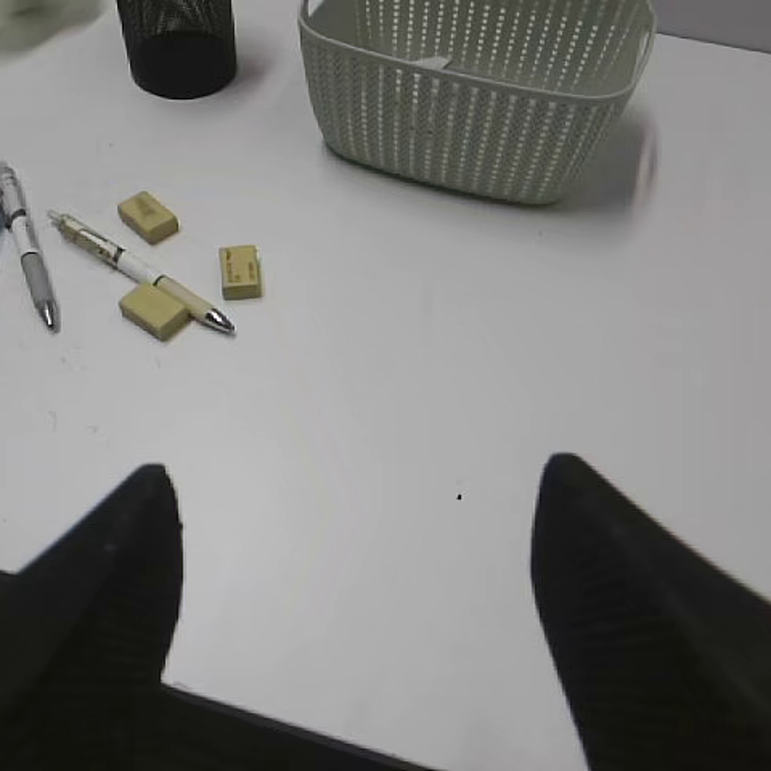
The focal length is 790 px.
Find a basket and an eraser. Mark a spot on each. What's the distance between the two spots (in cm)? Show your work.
Basket: pixel (482, 97), depth ≈ 44.1 cm
Eraser: pixel (143, 212), depth ≈ 47.5 cm
Offset in the image plane ≈ 20.7 cm
Depth offset = 47.5 − 44.1 = 3.4 cm
Straight-line distance = √(offset in the image plane² + depth offset²) = √(20.7² + 3.4²) = 21.0 cm
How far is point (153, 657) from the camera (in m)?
0.106
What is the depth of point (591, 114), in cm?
44.0
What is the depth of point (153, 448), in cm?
38.7
